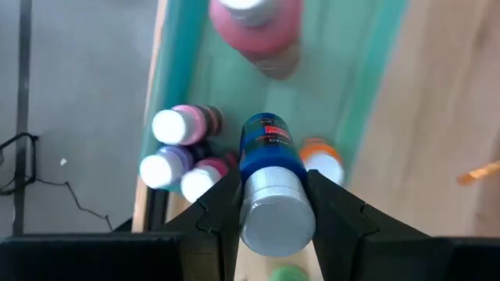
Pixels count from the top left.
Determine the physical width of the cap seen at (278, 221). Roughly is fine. Approx. 2 cm.
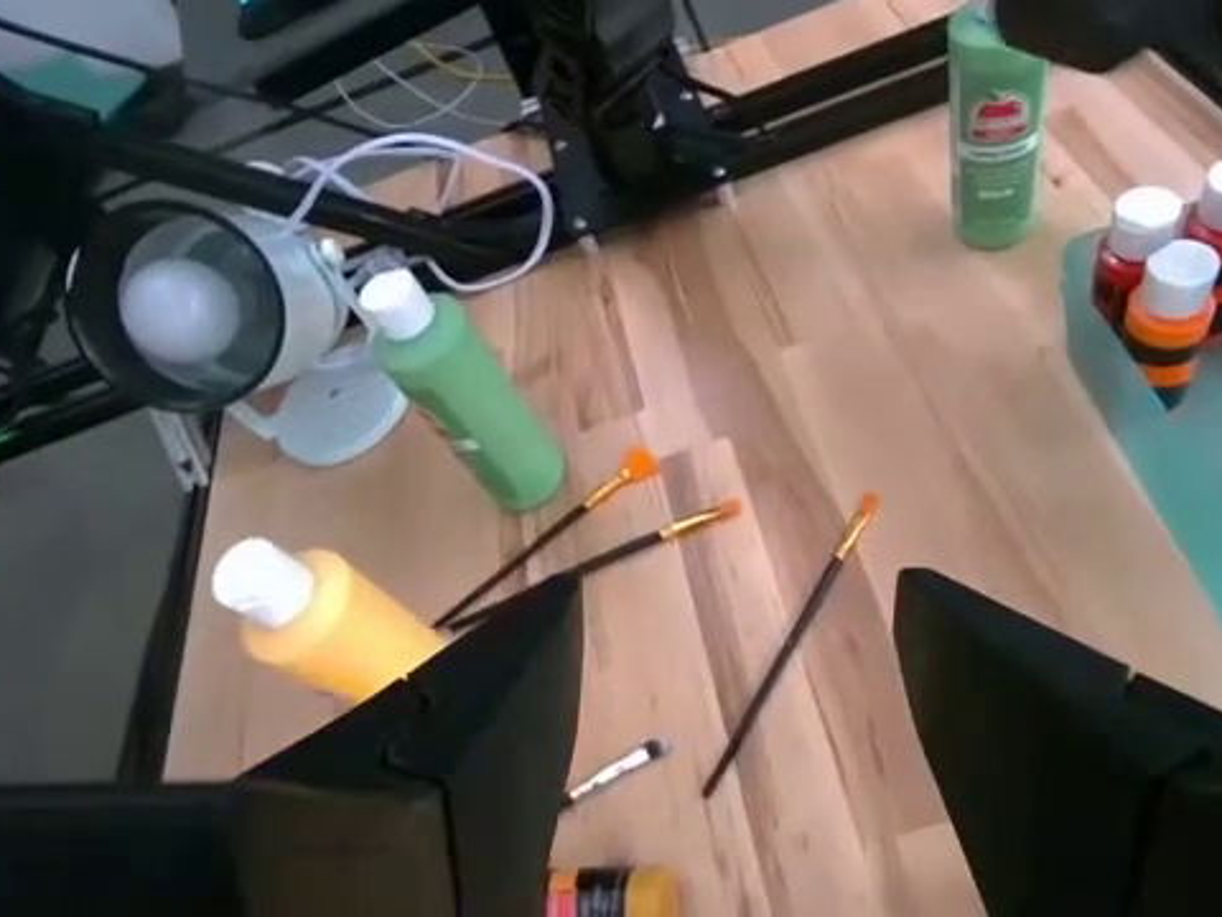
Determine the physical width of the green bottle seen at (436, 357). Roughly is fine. Approx. 4 cm.
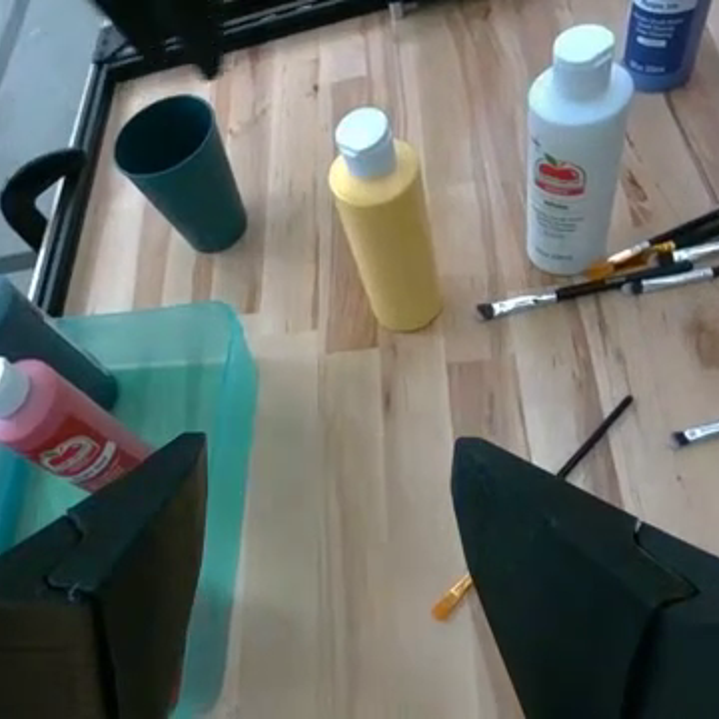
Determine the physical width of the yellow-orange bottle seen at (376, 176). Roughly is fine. Approx. 5 cm.
